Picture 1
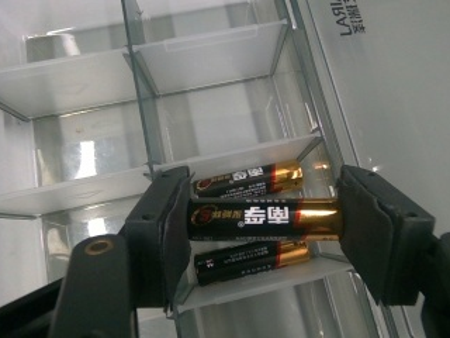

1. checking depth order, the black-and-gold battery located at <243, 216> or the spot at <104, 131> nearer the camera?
the black-and-gold battery located at <243, 216>
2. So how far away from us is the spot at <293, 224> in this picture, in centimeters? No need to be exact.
around 8 cm
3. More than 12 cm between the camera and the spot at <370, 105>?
yes
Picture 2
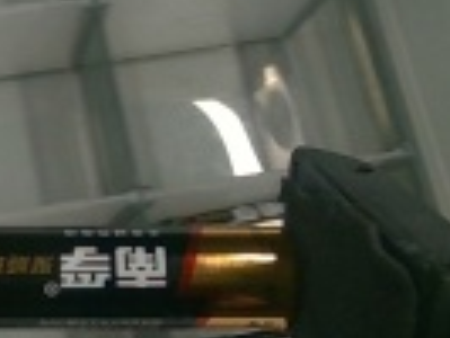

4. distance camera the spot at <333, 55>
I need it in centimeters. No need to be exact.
around 23 cm
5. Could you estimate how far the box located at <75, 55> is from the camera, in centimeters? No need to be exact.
around 20 cm
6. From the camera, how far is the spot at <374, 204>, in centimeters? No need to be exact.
around 8 cm
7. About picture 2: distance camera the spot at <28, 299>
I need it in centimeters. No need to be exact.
around 8 cm
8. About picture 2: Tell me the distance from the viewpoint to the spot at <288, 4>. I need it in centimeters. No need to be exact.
around 20 cm
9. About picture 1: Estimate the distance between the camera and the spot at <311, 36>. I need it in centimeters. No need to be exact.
around 15 cm
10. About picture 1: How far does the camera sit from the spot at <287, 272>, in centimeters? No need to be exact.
around 12 cm
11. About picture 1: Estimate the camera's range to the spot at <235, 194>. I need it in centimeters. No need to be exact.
around 14 cm
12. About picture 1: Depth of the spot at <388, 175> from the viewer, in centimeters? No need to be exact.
around 15 cm
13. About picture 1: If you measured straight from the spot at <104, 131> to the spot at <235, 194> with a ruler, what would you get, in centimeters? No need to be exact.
around 7 cm
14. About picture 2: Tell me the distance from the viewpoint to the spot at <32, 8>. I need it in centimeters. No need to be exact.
around 16 cm
